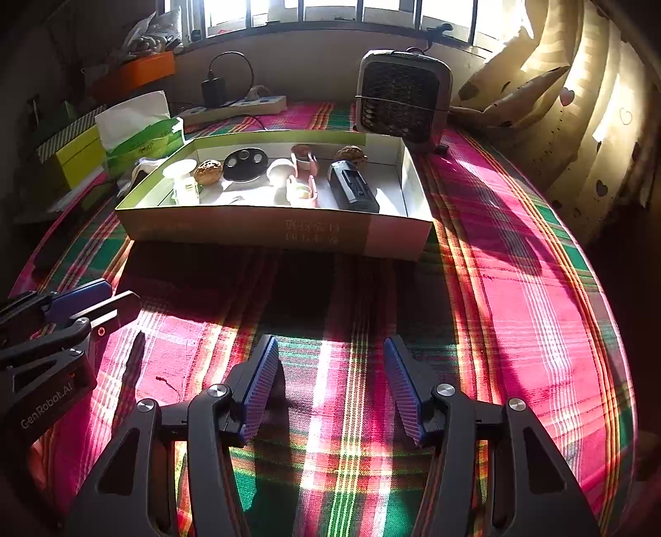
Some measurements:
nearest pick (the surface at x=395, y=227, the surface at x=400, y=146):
surface at x=395, y=227
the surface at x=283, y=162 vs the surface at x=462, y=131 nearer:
surface at x=283, y=162
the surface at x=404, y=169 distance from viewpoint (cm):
21
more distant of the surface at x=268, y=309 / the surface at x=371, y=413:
surface at x=268, y=309
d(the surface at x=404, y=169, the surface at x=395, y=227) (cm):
11
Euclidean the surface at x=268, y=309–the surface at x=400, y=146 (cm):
20
